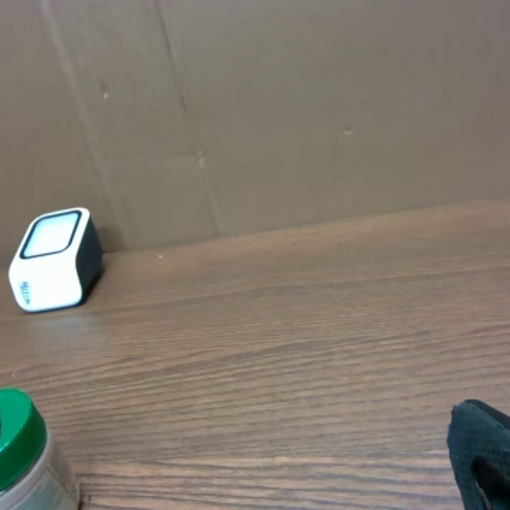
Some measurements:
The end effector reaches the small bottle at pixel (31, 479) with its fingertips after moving 0.112m to the left, 0.151m down and 0.107m forward.
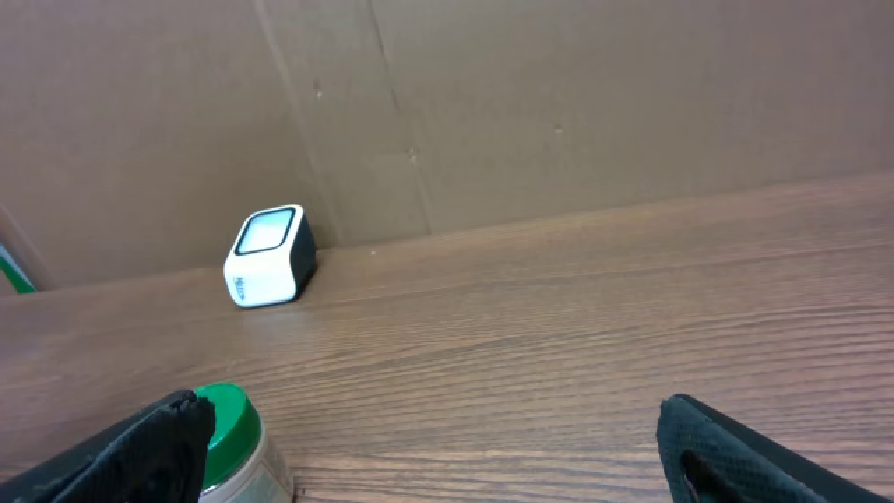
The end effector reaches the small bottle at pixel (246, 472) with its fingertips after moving 0.112m to the left, 0.151m down and 0.107m forward.
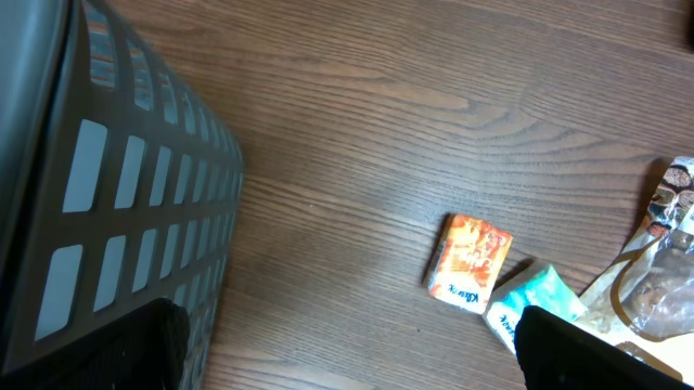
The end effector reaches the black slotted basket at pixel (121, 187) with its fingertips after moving 0.079m to the left, 0.021m up and 0.041m forward.
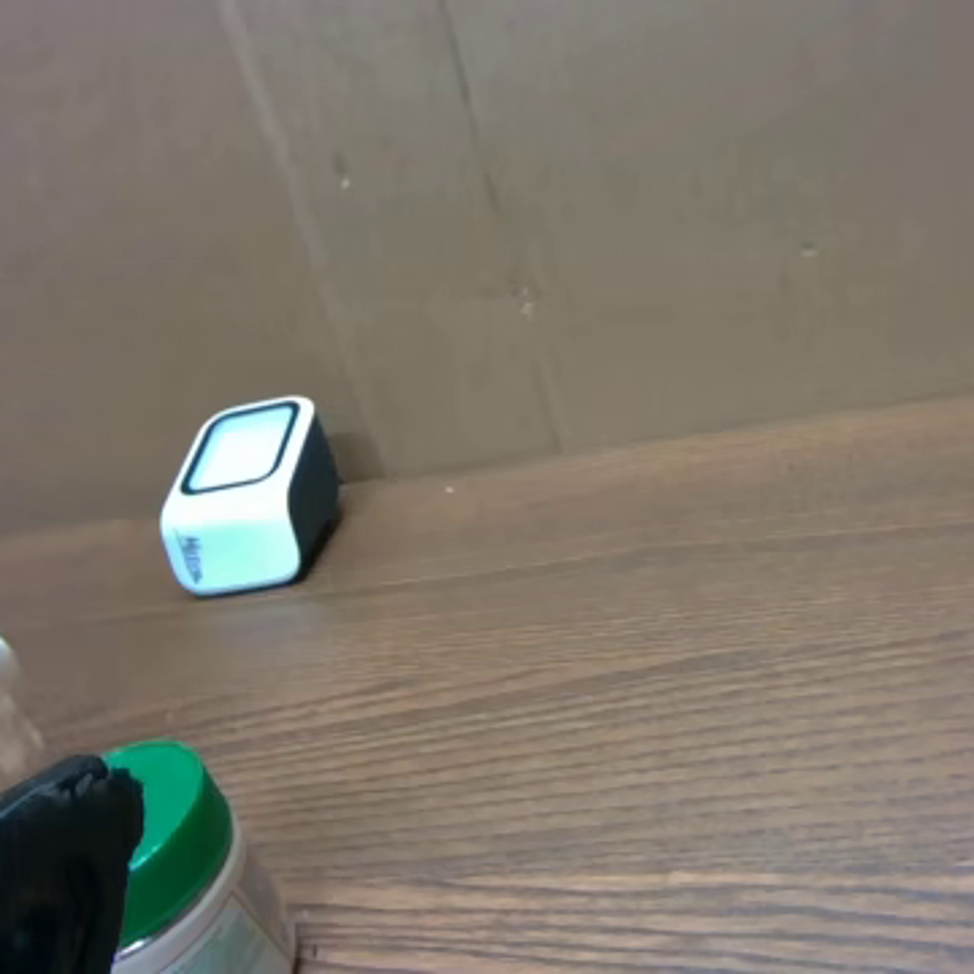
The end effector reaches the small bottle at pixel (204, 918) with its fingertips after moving 0.112m to the left, 0.151m down and 0.107m forward.
